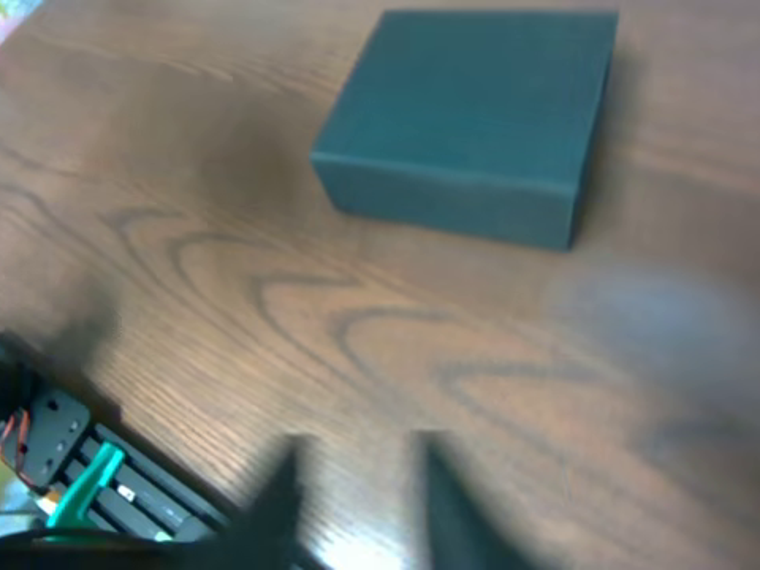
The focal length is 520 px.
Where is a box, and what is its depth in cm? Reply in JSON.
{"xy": [452, 144], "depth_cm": 37.2}
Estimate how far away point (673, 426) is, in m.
0.331
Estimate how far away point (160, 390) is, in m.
0.452
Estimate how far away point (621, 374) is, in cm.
35.4
